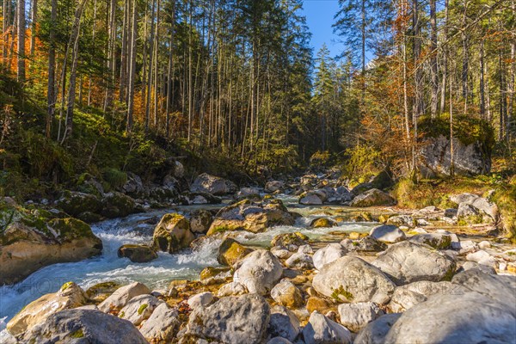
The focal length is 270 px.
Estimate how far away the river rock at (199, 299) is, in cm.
370.1
